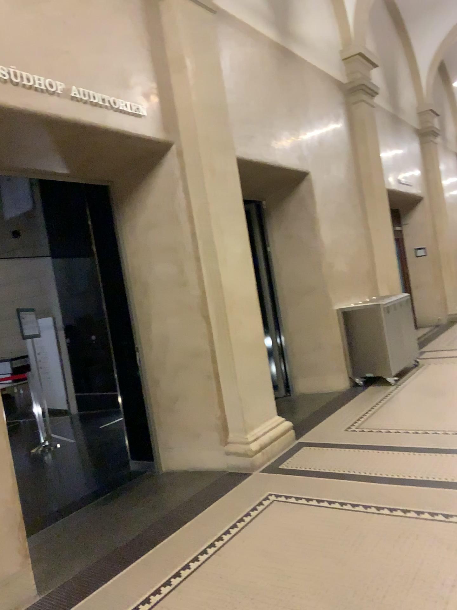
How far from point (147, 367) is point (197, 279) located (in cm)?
89

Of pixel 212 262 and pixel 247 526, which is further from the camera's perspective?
pixel 212 262

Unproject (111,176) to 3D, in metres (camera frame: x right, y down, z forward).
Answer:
(-0.97, -1.02, 4.24)

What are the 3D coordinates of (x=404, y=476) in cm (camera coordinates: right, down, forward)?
(122, 123, 349)

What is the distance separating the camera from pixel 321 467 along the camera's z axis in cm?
388

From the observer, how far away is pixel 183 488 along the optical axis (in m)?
3.90

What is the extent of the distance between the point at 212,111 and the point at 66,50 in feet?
4.45

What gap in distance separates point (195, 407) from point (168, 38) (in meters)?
3.07

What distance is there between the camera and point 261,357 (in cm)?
452

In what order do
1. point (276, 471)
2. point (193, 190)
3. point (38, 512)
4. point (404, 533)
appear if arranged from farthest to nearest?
point (193, 190)
point (276, 471)
point (38, 512)
point (404, 533)

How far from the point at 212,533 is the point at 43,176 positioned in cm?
271

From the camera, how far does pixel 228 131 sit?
4.57 meters

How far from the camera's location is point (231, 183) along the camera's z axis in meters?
4.39

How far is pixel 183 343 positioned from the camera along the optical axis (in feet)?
14.0

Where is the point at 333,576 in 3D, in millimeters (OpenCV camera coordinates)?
(517, 1357, 2477)

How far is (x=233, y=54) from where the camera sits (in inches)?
194

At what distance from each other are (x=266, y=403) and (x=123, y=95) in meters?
2.78

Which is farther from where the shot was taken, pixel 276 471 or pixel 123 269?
pixel 123 269

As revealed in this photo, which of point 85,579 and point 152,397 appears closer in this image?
point 85,579

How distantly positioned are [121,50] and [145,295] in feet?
6.27

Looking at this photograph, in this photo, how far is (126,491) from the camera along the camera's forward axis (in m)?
4.05

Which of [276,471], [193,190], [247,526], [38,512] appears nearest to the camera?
[247,526]

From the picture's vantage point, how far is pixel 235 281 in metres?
4.36
